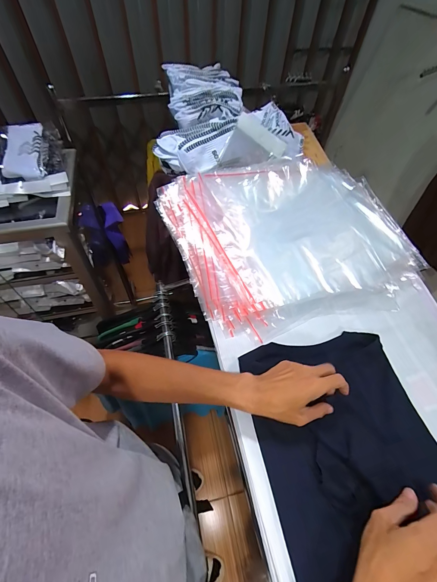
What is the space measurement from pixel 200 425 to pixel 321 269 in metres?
1.035

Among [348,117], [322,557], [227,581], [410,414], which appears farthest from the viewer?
[348,117]

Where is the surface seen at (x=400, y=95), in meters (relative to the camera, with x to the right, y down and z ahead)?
(0.962, -1.032, 1.486)

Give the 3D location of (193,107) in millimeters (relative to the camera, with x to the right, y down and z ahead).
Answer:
(-64, -471, 722)

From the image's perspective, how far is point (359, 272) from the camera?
0.606m

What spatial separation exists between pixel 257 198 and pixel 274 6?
1329 mm

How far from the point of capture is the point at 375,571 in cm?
30.5

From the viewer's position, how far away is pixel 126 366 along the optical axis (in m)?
0.427

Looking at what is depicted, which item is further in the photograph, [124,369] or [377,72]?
[377,72]

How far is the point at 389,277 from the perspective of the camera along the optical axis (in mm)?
608

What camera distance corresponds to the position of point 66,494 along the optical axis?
0.670 ft

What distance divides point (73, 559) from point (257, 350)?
378 millimetres

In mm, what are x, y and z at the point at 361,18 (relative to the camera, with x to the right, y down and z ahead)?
(740, -1412, 1457)

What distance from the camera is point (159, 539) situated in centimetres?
30.2

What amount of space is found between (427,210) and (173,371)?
4.465ft

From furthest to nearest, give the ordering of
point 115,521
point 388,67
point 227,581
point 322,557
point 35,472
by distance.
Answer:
point 388,67
point 227,581
point 322,557
point 115,521
point 35,472

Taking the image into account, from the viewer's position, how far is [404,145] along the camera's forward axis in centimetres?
152.0

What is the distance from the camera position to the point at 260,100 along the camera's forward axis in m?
0.931

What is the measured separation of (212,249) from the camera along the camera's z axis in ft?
1.859

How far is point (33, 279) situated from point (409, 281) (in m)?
1.042

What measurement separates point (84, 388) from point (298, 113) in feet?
4.107

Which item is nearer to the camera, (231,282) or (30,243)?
(231,282)
